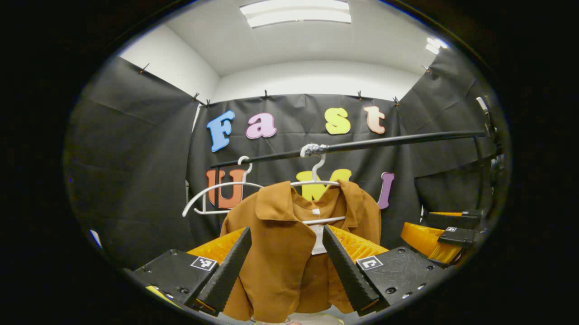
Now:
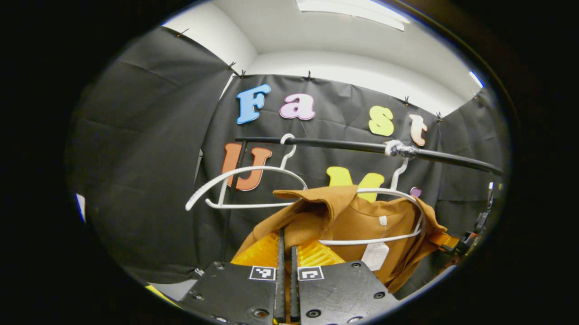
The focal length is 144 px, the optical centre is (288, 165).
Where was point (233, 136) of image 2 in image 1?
[210, 163]
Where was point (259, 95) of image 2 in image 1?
[226, 122]
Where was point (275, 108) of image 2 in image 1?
[241, 131]
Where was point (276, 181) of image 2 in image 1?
hidden
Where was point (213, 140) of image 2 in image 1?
[195, 170]
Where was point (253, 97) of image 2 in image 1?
[221, 124]
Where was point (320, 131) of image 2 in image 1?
[284, 144]
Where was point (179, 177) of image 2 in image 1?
[174, 207]
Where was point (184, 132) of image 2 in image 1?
[168, 166]
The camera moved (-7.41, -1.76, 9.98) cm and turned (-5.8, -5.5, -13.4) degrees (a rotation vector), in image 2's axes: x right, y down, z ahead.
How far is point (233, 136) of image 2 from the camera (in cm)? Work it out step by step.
Same point in image 1: (210, 163)
Lens distortion: too large to triangulate
Estimated depth ≈ 83.1 cm
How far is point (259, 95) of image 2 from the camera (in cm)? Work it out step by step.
Same point in image 1: (226, 122)
Lens distortion: too large to triangulate
Estimated depth ≈ 84.7 cm
